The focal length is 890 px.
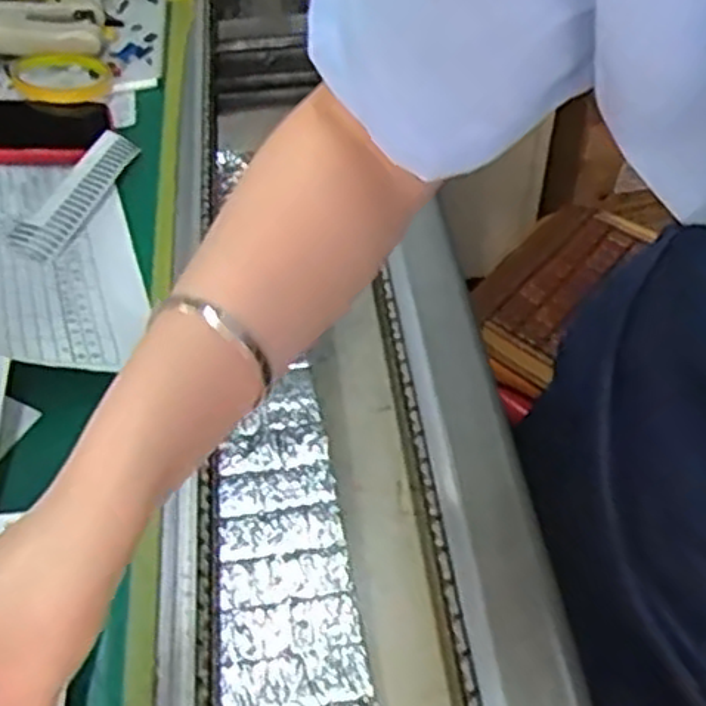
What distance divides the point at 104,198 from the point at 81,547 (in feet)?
1.308

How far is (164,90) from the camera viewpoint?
759 millimetres

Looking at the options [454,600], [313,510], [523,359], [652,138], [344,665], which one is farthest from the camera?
[523,359]

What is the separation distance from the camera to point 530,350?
3.030ft

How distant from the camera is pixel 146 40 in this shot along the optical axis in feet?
2.610

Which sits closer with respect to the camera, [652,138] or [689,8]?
[689,8]

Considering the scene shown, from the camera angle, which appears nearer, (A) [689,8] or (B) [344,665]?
(A) [689,8]

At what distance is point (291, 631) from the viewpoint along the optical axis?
53.5 cm

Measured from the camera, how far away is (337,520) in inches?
23.15

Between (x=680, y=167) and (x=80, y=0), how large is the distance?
0.690 metres

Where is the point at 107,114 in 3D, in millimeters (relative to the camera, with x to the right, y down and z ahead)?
(-207, -201, 731)

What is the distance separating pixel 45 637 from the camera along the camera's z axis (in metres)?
0.290

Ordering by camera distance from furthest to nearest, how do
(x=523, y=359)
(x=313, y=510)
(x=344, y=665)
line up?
(x=523, y=359)
(x=313, y=510)
(x=344, y=665)

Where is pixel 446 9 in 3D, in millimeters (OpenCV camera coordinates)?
(28, -102, 264)

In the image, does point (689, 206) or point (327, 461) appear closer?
point (689, 206)

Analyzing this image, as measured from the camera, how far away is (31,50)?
761 millimetres

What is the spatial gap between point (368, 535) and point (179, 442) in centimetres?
28.3

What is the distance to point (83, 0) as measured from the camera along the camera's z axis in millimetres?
814

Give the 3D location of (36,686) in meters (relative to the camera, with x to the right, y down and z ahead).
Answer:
(-0.107, 0.113, 0.297)

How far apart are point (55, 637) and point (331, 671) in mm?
257

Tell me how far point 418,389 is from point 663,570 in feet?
0.539

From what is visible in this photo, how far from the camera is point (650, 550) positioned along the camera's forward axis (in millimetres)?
466

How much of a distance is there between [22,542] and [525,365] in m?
0.676
